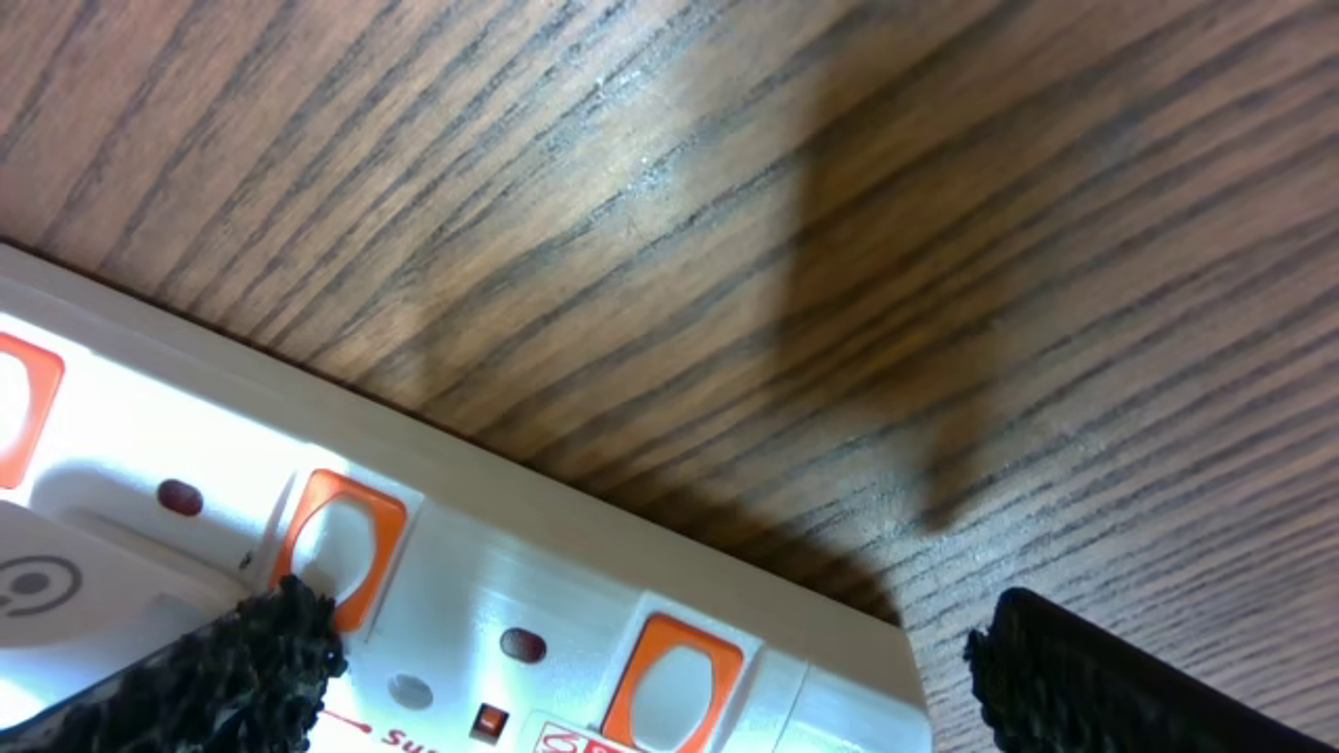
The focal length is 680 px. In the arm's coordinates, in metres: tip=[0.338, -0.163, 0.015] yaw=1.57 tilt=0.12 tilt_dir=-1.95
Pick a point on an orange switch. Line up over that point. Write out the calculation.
Orange switch: pixel (681, 676)
Going straight down, the gripper lands at: (666, 600)
Gap right in the picture ≈ 0.003 m
Gap up in the picture ≈ -0.011 m
Picture right, in the arm's axes = (cos(yaw), sin(yaw)) = (cos(1.57), sin(1.57)) = (0.001, 1.000)
Picture up, in the arm's axes = (-sin(yaw), cos(yaw)) = (-1.000, 0.001)
Move = gap right × picture right + gap up × picture up = 0.003 × (0.001, 1.000) + (-0.011) × (-1.000, 0.001) = (0.011, 0.003) m
Goal = tip + move = (0.338, -0.163) + (0.011, 0.003) = (0.349, -0.160) m
Distance to move = √(0.011² + 0.003²) = 0.011 m
Lined up already (within 0.02 m)? 0.011 < 0.02, so yes
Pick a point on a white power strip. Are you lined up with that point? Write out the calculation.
White power strip: pixel (555, 630)
Going straight down, the gripper lands at: (666, 600)
Gap right in the picture ≈ -0.016 m
Gap up in the picture ≈ -0.004 m
Picture right, in the arm's axes = (cos(yaw), sin(yaw)) = (cos(1.57), sin(1.57)) = (0.001, 1.000)
Picture up, in the arm's axes = (-sin(yaw), cos(yaw)) = (-1.000, 0.001)
Move = gap right × picture right + gap up × picture up = -0.016 × (0.001, 1.000) + (-0.004) × (-1.000, 0.001) = (0.004, -0.016) m
Goal = tip + move = (0.338, -0.163) + (0.004, -0.016) = (0.342, -0.179) m
Distance to move = √(0.004² + (-0.016)²) = 0.016 m
Lined up (within 0.02 m)? 0.016 < 0.02, so yes
